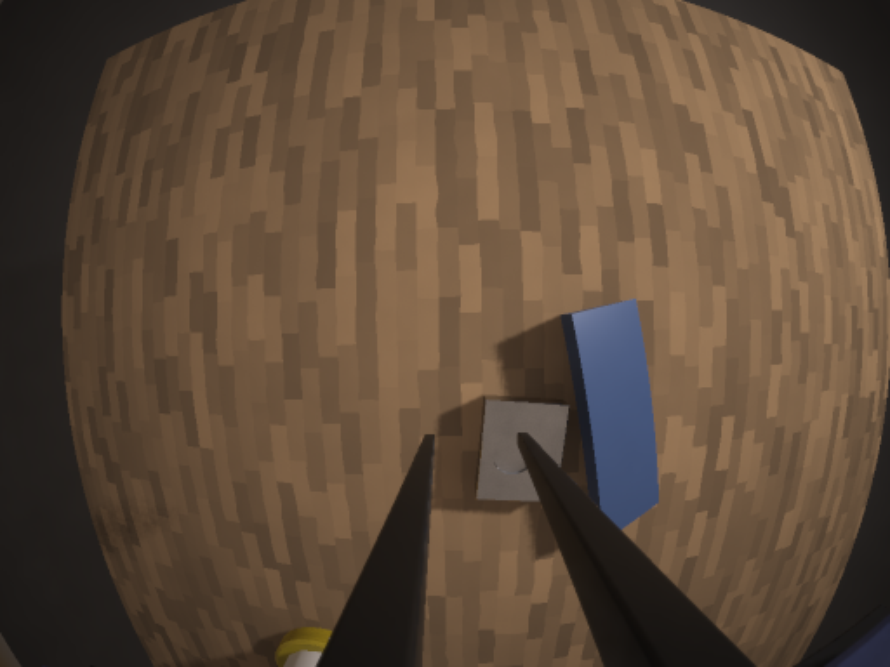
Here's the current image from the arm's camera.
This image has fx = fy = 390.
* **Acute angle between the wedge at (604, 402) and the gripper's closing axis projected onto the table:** 78°
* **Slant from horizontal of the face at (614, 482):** 25°
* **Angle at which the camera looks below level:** 88°
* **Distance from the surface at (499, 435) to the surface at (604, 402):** 2.7 inches
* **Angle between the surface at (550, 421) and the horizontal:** 0°
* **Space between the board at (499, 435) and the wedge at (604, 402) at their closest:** 0.4 inches
